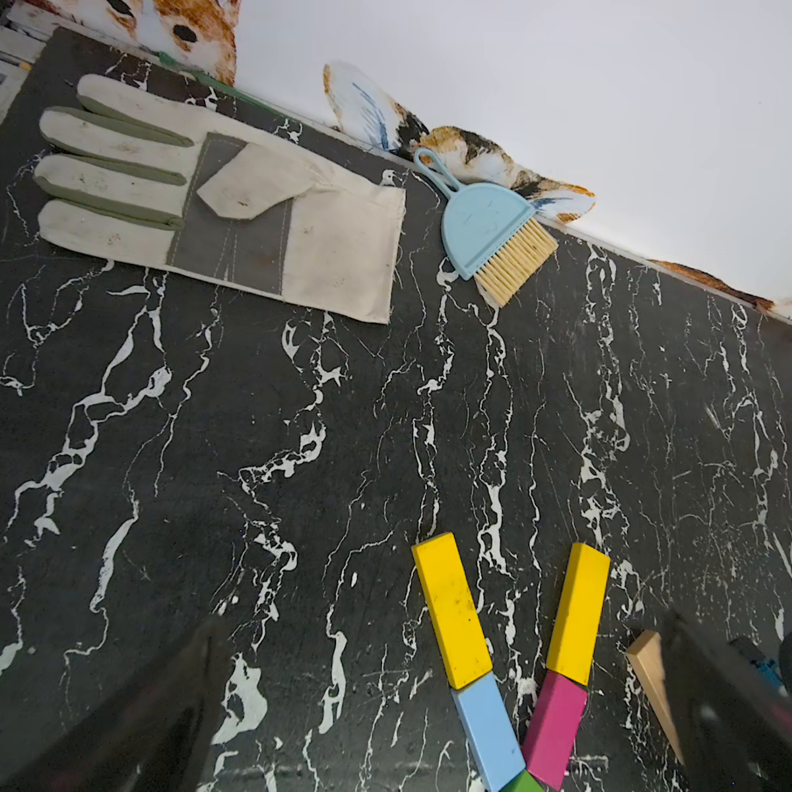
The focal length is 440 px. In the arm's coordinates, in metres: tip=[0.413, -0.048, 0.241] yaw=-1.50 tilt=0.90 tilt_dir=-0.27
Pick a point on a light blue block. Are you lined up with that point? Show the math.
Light blue block: pixel (482, 707)
Spot straight below the gripper: (315, 588)
Gap right in the image ≈ 0.112 m
Gap up in the image ≈ -0.069 m
Image right, in the arm's axes = (cos(yaw), sin(yaw)) = (cos(-1.50), sin(-1.50)) = (0.071, -0.997)
Image up, in the arm's axes = (-sin(yaw), cos(yaw)) = (0.997, 0.071)
Move = gap right × image right + gap up × image up = 0.112 × (0.071, -0.997) + (-0.069) × (0.997, 0.071) = (-0.061, -0.117) m
Target = tip + move = (0.413, -0.048) + (-0.061, -0.117) = (0.352, -0.165) m
Distance to move = √((-0.061)² + (-0.117)²) = 0.132 m
Lined up (within 0.02 m)? 0.132 ≥ 0.02, so no
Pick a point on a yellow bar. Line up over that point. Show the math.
Yellow bar: pixel (455, 620)
Spot straight below the gripper: (315, 588)
Gap right in the image ≈ 0.093 m
Gap up in the image ≈ -0.020 m
Image right, in the arm's axes = (cos(yaw), sin(yaw)) = (cos(-1.50), sin(-1.50)) = (0.071, -0.997)
Image up, in the arm's axes = (-sin(yaw), cos(yaw)) = (0.997, 0.071)
Move = gap right × image right + gap up × image up = 0.093 × (0.071, -0.997) + (-0.020) × (0.997, 0.071) = (-0.013, -0.094) m
Target = tip + move = (0.413, -0.048) + (-0.013, -0.094) = (0.400, -0.142) m
Distance to move = √((-0.013)² + (-0.094)²) = 0.095 m
Already lined up (within 0.02 m)? 0.095 ≥ 0.02, so no
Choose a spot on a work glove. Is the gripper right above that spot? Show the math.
Work glove: pixel (178, 191)
Spot straight below the gripper: (315, 588)
Gap right in the image ≈ -0.124 m
Gap up in the image ≈ 0.253 m
Image right, in the arm's axes = (cos(yaw), sin(yaw)) = (cos(-1.50), sin(-1.50)) = (0.071, -0.997)
Image up, in the arm's axes = (-sin(yaw), cos(yaw)) = (0.997, 0.071)
Move = gap right × image right + gap up × image up = -0.124 × (0.071, -0.997) + 0.253 × (0.997, 0.071) = (0.243, 0.142) m
Target = tip + move = (0.413, -0.048) + (0.243, 0.142) = (0.656, 0.094) m
Distance to move = √(0.243² + 0.142²) = 0.281 m
Lined up (within 0.02 m)? 0.281 ≥ 0.02, so no
